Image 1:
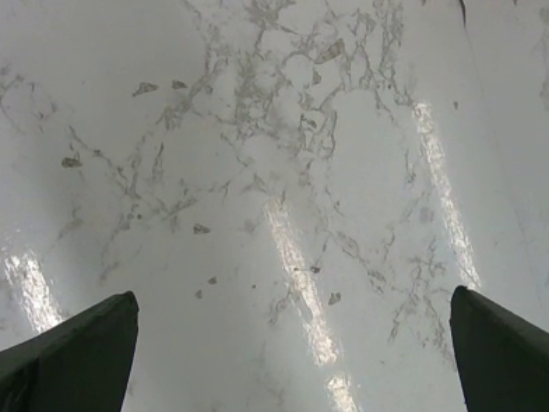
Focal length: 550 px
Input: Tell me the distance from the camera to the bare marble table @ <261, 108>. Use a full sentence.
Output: The bare marble table @ <261, 108> lies at roughly 0.360 metres from the camera.
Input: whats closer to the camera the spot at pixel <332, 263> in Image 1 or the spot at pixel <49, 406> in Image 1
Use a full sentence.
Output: Between the spot at pixel <332, 263> in Image 1 and the spot at pixel <49, 406> in Image 1, the one closer to the camera is the spot at pixel <49, 406> in Image 1.
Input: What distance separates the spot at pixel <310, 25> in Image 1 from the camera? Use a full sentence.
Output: The spot at pixel <310, 25> in Image 1 sits 0.371 metres from the camera.
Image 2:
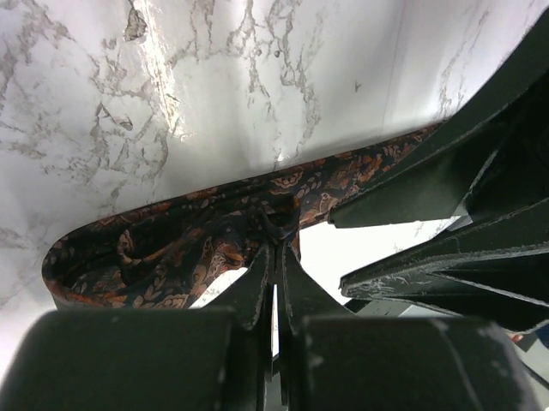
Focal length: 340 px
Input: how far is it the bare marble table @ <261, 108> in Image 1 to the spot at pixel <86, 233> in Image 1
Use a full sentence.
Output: The distance separating the bare marble table @ <261, 108> in Image 1 and the spot at pixel <86, 233> in Image 1 is roughly 0.135 metres.
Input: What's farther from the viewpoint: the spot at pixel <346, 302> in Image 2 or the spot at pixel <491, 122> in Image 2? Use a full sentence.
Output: Ranking the spot at pixel <346, 302> in Image 2 and the spot at pixel <491, 122> in Image 2 by depth, the farther comes out as the spot at pixel <346, 302> in Image 2.
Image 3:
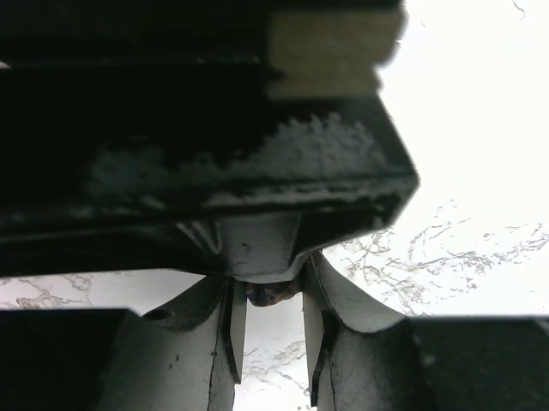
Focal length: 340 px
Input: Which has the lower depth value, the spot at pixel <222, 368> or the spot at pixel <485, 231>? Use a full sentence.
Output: In the depth comparison of the spot at pixel <222, 368> and the spot at pixel <485, 231>, the closer one is the spot at pixel <222, 368>.
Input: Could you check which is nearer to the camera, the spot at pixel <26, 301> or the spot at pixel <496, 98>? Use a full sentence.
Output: Between the spot at pixel <496, 98> and the spot at pixel <26, 301>, the nearer to the camera turns out to be the spot at pixel <496, 98>.
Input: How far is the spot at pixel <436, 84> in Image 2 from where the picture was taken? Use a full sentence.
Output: The spot at pixel <436, 84> in Image 2 sits 0.221 metres from the camera.
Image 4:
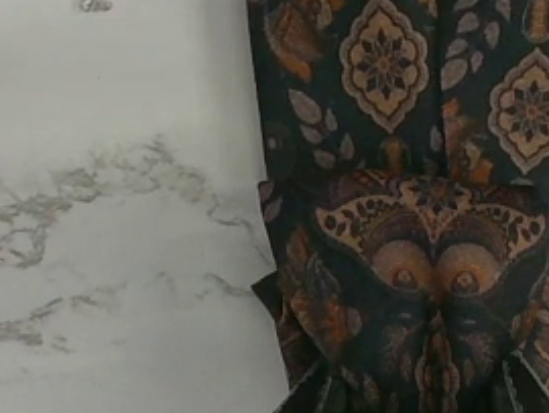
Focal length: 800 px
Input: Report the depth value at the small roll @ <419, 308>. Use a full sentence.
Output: From the viewpoint of this photo, the small roll @ <419, 308> is 0.123 metres away.
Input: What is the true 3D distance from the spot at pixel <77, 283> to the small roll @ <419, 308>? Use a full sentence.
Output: The spot at pixel <77, 283> and the small roll @ <419, 308> sit about 0.073 metres from each other.
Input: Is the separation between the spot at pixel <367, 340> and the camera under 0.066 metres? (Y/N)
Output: N
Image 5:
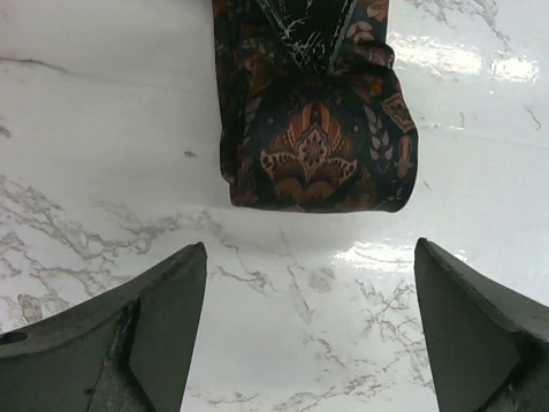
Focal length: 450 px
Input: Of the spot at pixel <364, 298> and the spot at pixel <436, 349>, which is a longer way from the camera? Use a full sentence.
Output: Measured from the camera, the farther of the spot at pixel <364, 298> and the spot at pixel <436, 349> is the spot at pixel <364, 298>.
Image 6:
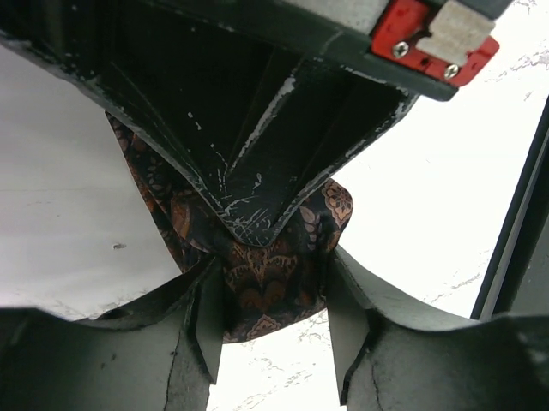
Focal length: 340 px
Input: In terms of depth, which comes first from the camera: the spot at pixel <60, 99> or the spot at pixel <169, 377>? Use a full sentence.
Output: Between the spot at pixel <60, 99> and the spot at pixel <169, 377>, the one more in the foreground is the spot at pixel <169, 377>.
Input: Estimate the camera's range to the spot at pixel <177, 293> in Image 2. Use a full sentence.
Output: The camera's distance to the spot at pixel <177, 293> in Image 2 comes out to 0.129 metres.
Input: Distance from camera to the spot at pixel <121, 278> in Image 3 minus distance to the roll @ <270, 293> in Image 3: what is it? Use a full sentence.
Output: With the roll @ <270, 293> in Image 3 set to zero depth, the spot at pixel <121, 278> in Image 3 sits at 0.030 metres.
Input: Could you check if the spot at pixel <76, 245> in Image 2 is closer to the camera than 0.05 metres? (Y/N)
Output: N
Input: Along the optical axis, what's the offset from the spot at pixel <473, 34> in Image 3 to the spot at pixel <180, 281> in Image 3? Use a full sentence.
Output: The front-to-back separation from the spot at pixel <473, 34> in Image 3 back to the spot at pixel <180, 281> in Image 3 is 0.031 metres.
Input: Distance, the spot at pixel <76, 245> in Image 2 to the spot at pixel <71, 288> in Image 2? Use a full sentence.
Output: The distance of the spot at pixel <76, 245> in Image 2 from the spot at pixel <71, 288> in Image 2 is about 0.015 metres.
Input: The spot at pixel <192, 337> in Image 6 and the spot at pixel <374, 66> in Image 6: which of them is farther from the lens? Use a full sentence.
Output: When the spot at pixel <192, 337> in Image 6 and the spot at pixel <374, 66> in Image 6 are compared by camera distance, the farther is the spot at pixel <192, 337> in Image 6.
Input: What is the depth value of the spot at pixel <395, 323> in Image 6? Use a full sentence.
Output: The photo places the spot at pixel <395, 323> in Image 6 at a depth of 0.061 metres.
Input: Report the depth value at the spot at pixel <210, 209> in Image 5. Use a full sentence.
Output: The camera sees the spot at pixel <210, 209> in Image 5 at a depth of 0.210 metres.
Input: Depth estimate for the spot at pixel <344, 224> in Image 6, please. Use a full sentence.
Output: Measured from the camera, the spot at pixel <344, 224> in Image 6 is 0.132 metres away.
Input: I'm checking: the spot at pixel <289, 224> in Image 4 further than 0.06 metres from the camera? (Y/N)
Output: Y
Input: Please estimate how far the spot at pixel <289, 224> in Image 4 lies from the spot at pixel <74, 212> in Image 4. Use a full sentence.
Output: In the real scene, the spot at pixel <289, 224> in Image 4 and the spot at pixel <74, 212> in Image 4 are separated by 0.053 metres, point to point.
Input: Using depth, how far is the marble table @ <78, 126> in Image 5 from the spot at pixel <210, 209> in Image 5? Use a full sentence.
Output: The actual distance between the marble table @ <78, 126> in Image 5 and the spot at pixel <210, 209> in Image 5 is close to 0.067 metres.
